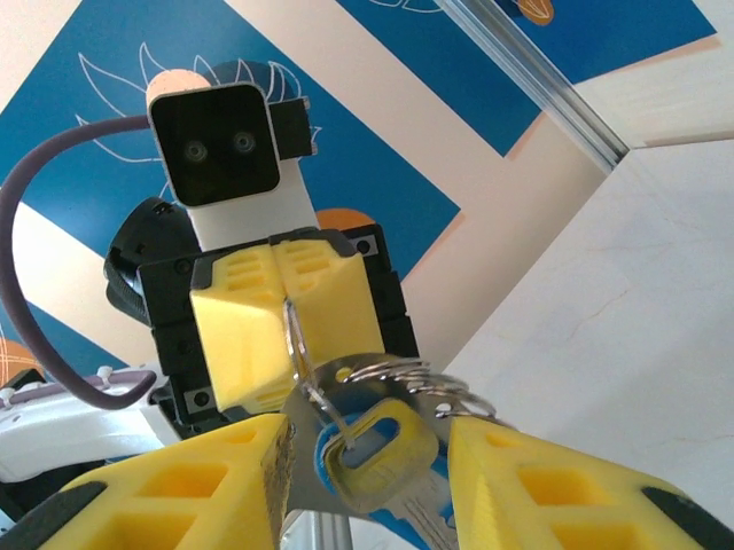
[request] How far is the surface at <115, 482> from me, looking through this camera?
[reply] 64 mm
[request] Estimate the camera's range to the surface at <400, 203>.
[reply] 730 mm
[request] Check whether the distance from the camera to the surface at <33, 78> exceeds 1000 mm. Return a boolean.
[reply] false
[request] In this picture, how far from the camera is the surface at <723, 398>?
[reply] 350 mm
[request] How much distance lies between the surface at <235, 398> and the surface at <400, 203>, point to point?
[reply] 635 mm
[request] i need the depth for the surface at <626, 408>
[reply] 413 mm
